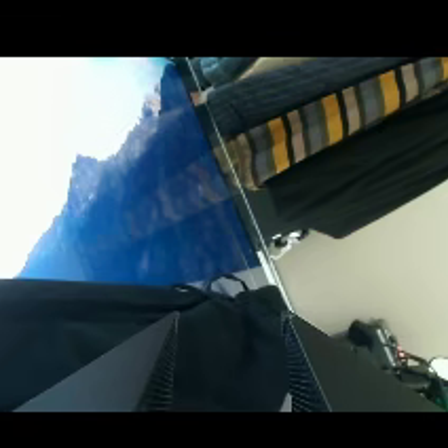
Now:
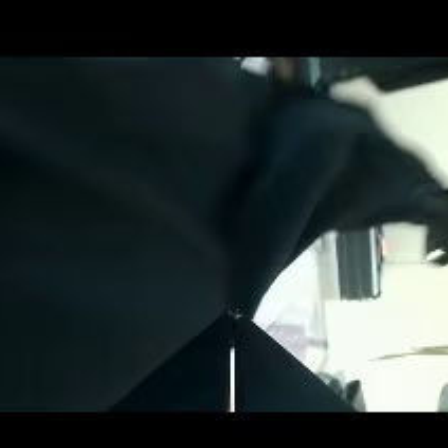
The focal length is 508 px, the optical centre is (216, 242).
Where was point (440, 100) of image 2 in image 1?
[412, 210]
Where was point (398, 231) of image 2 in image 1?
[422, 331]
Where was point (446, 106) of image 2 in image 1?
[419, 214]
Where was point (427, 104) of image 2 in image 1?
[403, 216]
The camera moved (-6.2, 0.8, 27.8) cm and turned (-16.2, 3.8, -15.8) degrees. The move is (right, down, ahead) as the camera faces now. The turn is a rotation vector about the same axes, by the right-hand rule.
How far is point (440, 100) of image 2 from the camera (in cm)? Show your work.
Match in image 1: (412, 210)
Lens distortion: small
With the camera's turn undone = (412, 210) rotated by (16.2, -3.8, 15.8) degrees = (403, 117)
Disparity in x = 403 - 440 = -37 px
Pixels from centre = 403 - 216 = 187 px
Depth = (focal length * move right - pixels from centre * move ahead) / disparity = (508 * (-6.2) - 187 * 27.8) / (-37) = (-3149.6 - 5198.6) / (-37) = -8348.2 / (-37) = 225.6 cm
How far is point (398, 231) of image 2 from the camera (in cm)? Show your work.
Match in image 1: (422, 331)
Lens distortion: small
With the camera's turn undone = (422, 331) rotated by (16.2, -3.8, 15.8) degrees = (369, 234)
Disparity in x = 369 - 398 = -29 px
Pixels from centre = 369 - 216 = 153 px
Depth = (focal length * move right - pixels from centre * move ahead) / disparity = (508 * (-6.2) - 153 * 27.8) / (-29) = (-3149.6 - 4253.4) / (-29) = -7403 / (-29) = 255.3 cm
